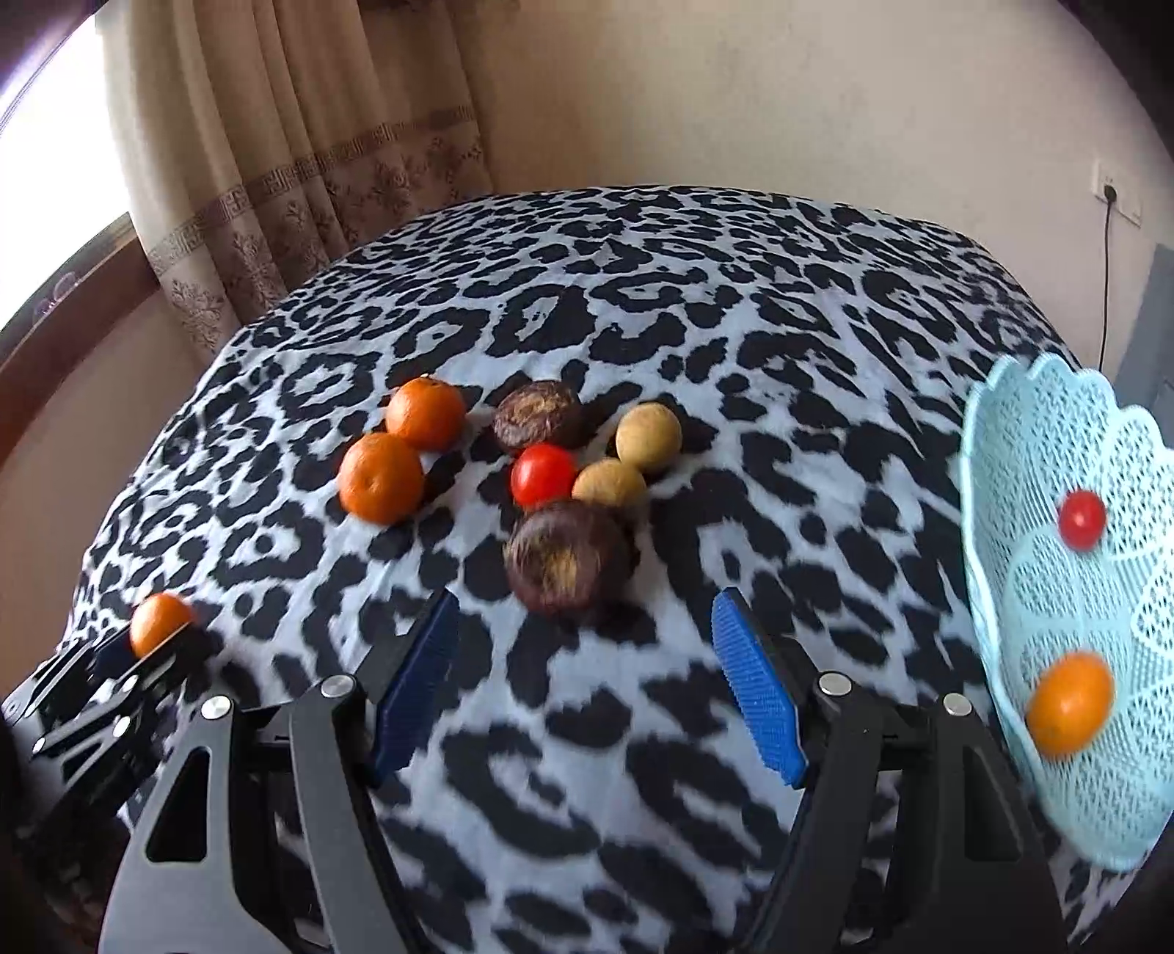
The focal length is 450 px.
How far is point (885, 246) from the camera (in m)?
0.293
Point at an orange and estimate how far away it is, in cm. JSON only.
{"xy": [381, 475], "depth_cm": 17.3}
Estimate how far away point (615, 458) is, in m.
0.194
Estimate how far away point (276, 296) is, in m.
0.531
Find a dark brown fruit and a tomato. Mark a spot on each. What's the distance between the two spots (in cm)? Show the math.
Dark brown fruit: at (544, 412), depth ≈ 18.8 cm
Tomato: at (544, 472), depth ≈ 16.9 cm
Gap across the image ≈ 2.6 cm
Depth gap = 18.8 - 16.9 = 1.9 cm
Total distance = sqrt(gap across the image^2 + depth gap^2) = sqrt(2.6^2 + 1.9^2) = 3.2 cm
